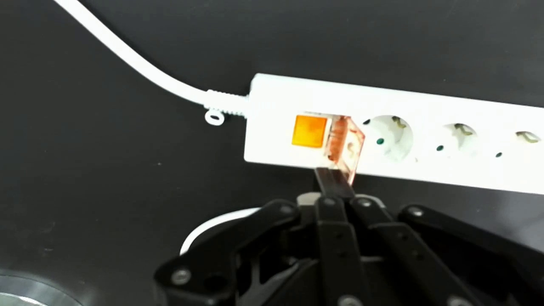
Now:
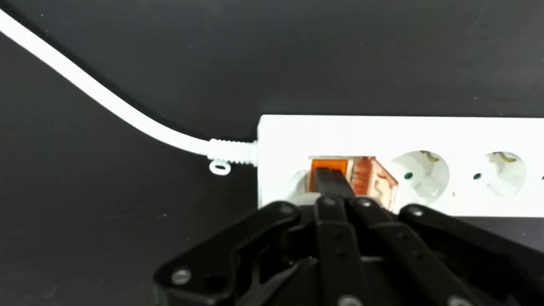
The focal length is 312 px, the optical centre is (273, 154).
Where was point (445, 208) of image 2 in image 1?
[408, 171]
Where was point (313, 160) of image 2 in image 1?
[297, 115]
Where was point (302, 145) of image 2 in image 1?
[288, 101]
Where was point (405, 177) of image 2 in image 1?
[377, 142]
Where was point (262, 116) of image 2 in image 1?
[256, 75]
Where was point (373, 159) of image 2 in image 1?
[348, 118]
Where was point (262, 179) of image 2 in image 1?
[248, 130]
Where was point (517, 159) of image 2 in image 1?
[473, 133]
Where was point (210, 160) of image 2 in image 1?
[206, 110]
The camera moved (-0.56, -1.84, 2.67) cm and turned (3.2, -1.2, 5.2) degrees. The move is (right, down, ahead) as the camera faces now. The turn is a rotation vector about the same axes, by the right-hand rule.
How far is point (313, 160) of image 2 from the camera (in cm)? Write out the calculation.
Match in image 1: (297, 115)
Lens distortion: small
With the camera's turn undone = (297, 115) rotated by (-3.2, 1.2, -5.2) degrees = (301, 130)
Parallax in y = 130 - 160 = -30 px
Pixels from centre = 130 - 154 = -24 px
Depth = (focal length * move down - pixels from centre * move ahead) / parallax = (312 * (-1.84) - (-24) * 2.67) / (-30) = (-574.08 - (-64.08)) / (-30) = -510 / (-30) = 17.0 cm
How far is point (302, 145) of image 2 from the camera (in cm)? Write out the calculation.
Match in image 1: (288, 101)
Lens distortion: small
With the camera's turn undone = (288, 101) rotated by (-3.2, 1.2, -5.2) degrees = (290, 117)
Parallax in y = 117 - 145 = -28 px
Pixels from centre = 117 - 154 = -37 px
Depth = (focal length * move down - pixels from centre * move ahead) / parallax = (312 * (-1.84) - (-37) * 2.67) / (-28) = (-574.08 - (-98.79)) / (-28) = -475.29 / (-28) = 17.0 cm
